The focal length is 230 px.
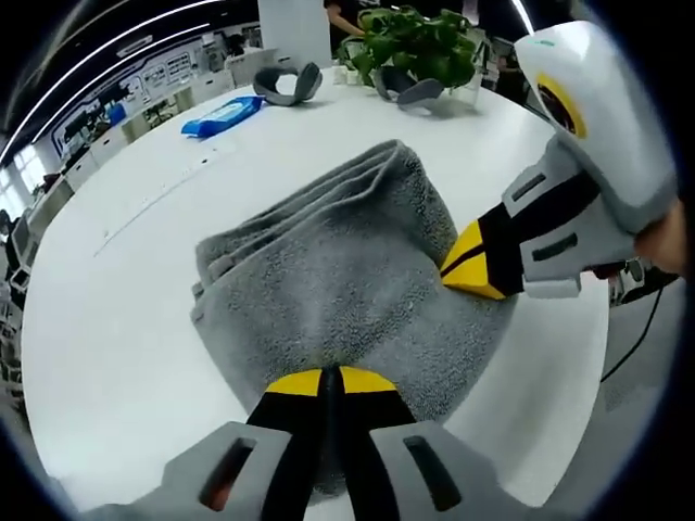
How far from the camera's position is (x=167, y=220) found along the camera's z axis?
0.22 metres

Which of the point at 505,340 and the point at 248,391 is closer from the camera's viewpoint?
the point at 248,391

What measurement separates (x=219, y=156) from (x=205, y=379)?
1.014 feet

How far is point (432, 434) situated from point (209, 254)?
16.4 centimetres

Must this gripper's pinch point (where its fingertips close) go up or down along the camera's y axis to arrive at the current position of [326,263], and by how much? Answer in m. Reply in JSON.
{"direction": "up", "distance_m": 0.051}

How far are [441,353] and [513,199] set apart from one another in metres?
0.11

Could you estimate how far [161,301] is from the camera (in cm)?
15.9

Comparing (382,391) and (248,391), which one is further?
(248,391)

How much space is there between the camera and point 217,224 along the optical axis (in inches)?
8.15

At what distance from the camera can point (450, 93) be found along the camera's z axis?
52.8 cm

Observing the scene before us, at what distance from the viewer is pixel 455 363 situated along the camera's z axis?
12.0cm

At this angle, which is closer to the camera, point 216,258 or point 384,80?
point 216,258

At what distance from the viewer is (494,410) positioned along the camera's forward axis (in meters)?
0.11

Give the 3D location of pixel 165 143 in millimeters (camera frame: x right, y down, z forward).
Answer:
(-419, -291, 380)

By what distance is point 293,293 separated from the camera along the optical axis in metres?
0.14

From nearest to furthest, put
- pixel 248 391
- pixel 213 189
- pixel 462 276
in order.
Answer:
1. pixel 248 391
2. pixel 462 276
3. pixel 213 189

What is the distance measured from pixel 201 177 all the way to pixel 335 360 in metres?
0.29

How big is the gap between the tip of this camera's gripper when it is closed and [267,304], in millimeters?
48

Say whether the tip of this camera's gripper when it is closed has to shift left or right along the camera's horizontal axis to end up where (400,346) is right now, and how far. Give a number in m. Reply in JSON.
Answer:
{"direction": "right", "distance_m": 0.038}

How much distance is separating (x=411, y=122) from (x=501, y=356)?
1.325ft

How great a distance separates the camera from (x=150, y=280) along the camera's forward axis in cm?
17.0

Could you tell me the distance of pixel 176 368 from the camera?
0.13m

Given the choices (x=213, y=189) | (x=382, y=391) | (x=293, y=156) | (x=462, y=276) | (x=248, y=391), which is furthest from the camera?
(x=293, y=156)

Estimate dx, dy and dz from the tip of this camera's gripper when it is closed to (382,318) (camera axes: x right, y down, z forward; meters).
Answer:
(0.028, -0.019, 0.007)

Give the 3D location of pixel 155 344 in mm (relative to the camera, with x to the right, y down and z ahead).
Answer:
(-151, 66, 136)

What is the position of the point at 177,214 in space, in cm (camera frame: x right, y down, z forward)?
(-19.3, -6.0, 22.2)

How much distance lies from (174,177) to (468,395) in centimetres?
43.8
